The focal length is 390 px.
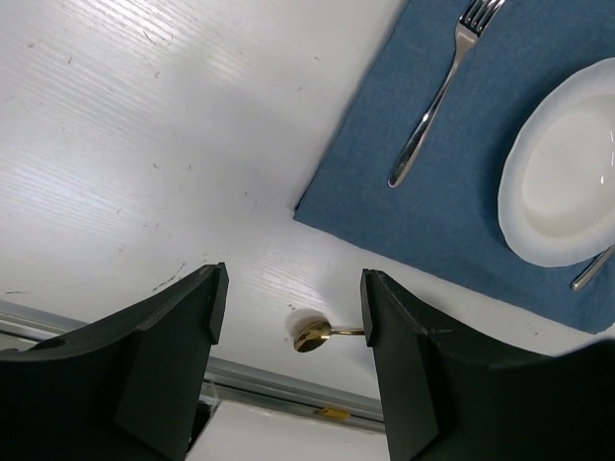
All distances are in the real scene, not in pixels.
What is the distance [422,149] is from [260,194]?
15.6 cm

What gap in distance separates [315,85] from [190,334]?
0.254m

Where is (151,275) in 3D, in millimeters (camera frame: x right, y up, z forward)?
(-140, -41, 347)

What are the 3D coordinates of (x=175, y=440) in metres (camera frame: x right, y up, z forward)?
(-0.036, -0.057, 0.103)

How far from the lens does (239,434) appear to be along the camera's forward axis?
1.451ft

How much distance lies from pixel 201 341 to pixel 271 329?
0.285 meters

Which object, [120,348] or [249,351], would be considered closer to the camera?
[120,348]

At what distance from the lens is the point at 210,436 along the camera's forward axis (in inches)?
16.98

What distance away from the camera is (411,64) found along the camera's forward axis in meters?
0.325

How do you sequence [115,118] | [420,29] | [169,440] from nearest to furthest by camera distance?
[169,440], [115,118], [420,29]

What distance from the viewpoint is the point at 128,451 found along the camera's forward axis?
8.0 cm

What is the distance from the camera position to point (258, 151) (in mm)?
326

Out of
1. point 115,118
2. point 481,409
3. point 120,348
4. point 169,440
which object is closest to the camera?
point 481,409

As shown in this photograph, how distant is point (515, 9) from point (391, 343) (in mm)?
349

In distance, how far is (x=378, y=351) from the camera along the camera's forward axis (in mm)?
124

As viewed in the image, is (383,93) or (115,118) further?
(383,93)

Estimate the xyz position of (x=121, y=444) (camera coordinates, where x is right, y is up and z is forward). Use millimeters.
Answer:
(-37, -43, 77)

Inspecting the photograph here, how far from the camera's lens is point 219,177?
327 mm

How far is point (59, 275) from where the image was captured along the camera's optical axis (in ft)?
1.068

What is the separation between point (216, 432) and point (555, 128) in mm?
479

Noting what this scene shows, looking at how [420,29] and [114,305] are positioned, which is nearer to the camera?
[420,29]

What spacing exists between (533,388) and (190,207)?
316 mm

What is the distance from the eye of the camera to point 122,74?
0.279m
